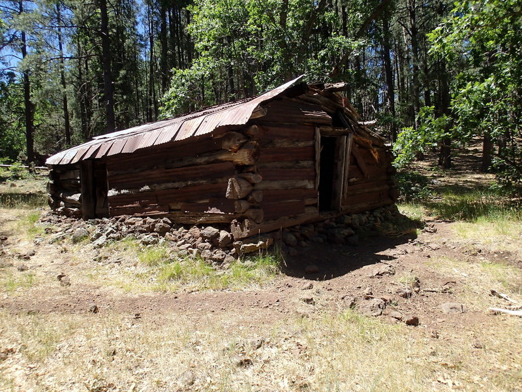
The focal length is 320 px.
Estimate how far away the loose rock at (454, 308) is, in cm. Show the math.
Endpoints: (441, 309), (465, 308)
Real span ~ 29.9 cm
Span in pixels = sqrt((465 - 441)**2 + (309 - 308)**2) = 24 px
Distance from the camera = focal length * real span / span in pixels = 320 * 29.9 / 24 = 398.7 cm
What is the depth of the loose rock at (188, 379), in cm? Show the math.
Endpoints: (179, 378), (195, 378)
Real span ~ 13.2 cm
Span in pixels = 195 - 179 = 16 px
Distance from the camera = focal length * real span / span in pixels = 320 * 13.2 / 16 = 264.0 cm
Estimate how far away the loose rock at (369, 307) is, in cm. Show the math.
Endpoints: (357, 307), (385, 307)
Real span ~ 35.3 cm
Span in pixels = 385 - 357 = 28 px
Distance from the camera = focal length * real span / span in pixels = 320 * 35.3 / 28 = 403.4 cm
